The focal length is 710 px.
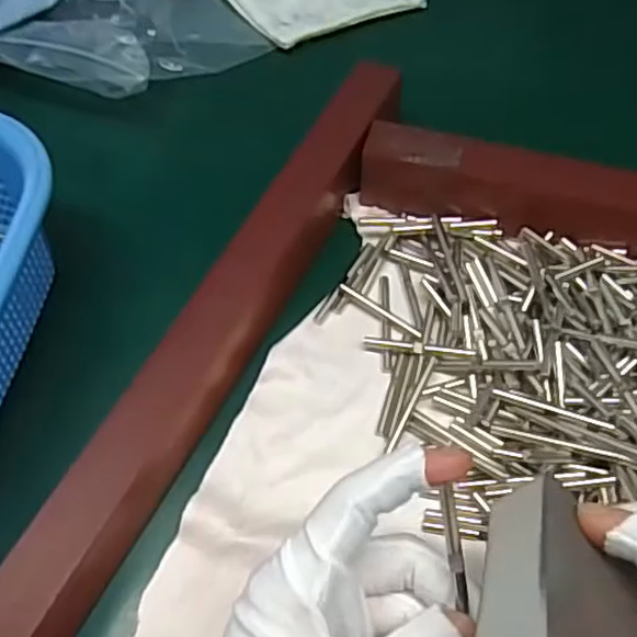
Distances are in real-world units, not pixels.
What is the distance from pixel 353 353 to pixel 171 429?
9.5cm

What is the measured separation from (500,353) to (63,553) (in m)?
0.207

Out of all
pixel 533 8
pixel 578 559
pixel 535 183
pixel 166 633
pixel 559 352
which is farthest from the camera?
pixel 533 8

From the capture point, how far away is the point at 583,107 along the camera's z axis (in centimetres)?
44.2

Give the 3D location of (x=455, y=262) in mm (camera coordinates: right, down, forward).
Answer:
(69, -27, 354)

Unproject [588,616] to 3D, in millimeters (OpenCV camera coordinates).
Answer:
(74, 82, 189)

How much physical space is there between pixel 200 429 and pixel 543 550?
17.9cm

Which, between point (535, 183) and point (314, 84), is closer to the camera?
point (535, 183)

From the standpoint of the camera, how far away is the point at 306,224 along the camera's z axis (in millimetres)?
360

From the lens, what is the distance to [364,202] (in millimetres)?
394

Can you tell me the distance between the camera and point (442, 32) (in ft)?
1.538

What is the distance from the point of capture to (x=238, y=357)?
342mm

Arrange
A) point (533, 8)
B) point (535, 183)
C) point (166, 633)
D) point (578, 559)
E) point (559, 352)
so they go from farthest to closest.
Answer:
point (533, 8), point (535, 183), point (559, 352), point (166, 633), point (578, 559)

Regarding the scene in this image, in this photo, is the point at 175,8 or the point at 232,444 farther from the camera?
the point at 175,8

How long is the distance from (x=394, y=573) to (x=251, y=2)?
37.8 centimetres

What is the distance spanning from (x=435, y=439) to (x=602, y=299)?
104 mm

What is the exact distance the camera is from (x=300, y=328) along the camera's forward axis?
354 millimetres

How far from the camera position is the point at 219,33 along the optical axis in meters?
0.468

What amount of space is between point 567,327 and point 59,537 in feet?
0.789

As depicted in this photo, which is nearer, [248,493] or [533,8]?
[248,493]

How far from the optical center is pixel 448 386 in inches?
13.17

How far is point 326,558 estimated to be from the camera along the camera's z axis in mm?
209

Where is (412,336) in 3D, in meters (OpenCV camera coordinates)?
(0.047, 0.009, 0.349)
